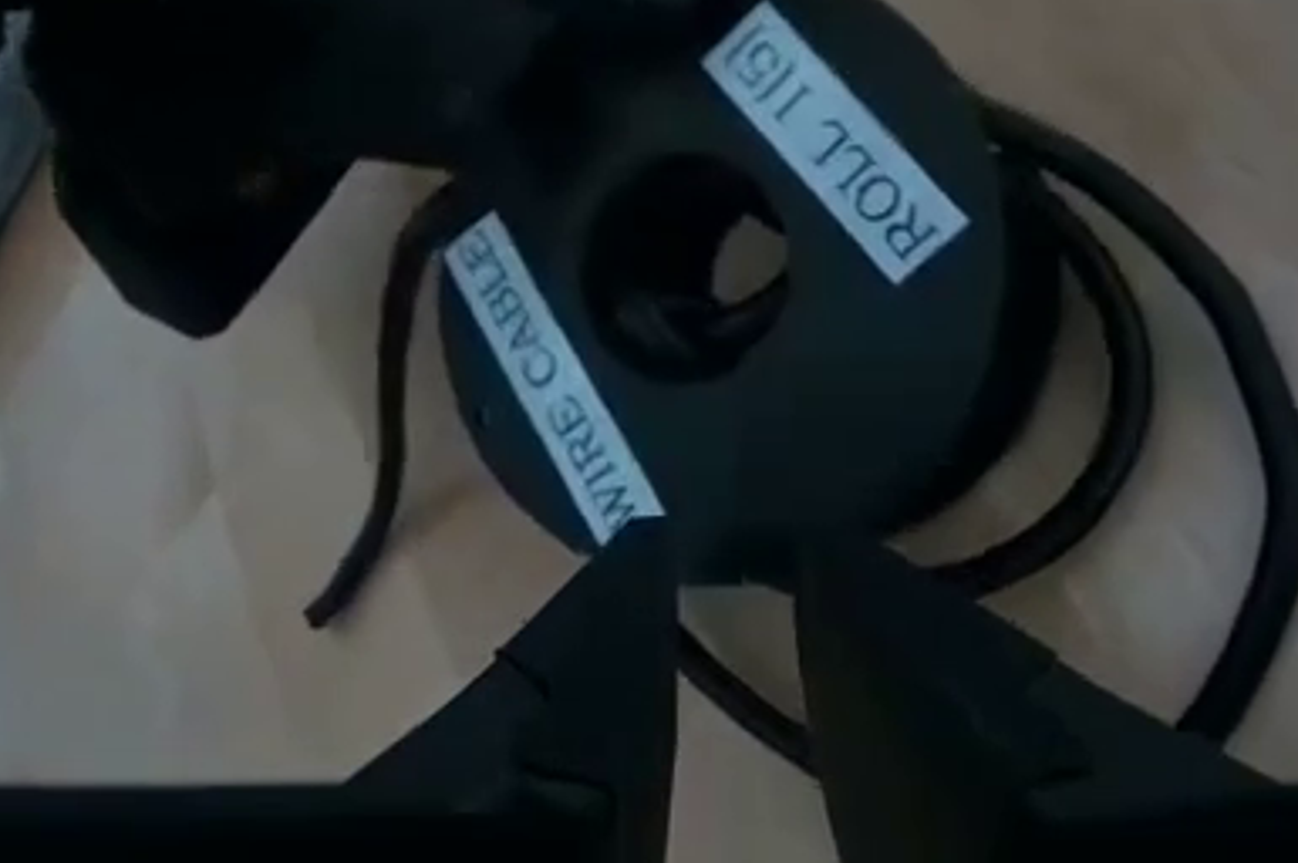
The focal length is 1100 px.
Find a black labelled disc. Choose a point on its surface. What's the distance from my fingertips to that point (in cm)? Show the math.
Where the fingertips would meet: pixel (750, 559), depth ≈ 10.9 cm
Black labelled disc: pixel (817, 402), depth ≈ 11.3 cm
Forward = object depth - fingertip depth = 11.3 - 10.9 = 0.4 cm
Right of the fingertips ≈ 0.7 cm
Down from the fingertips ≈ -1.5 cm
Total distance = √(forward² + right² + down²) = √(0.4² + 0.7² + (-1.5)²) = 1.7 cm
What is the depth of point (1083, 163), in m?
0.131
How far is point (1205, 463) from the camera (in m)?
0.120
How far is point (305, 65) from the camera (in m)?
0.146
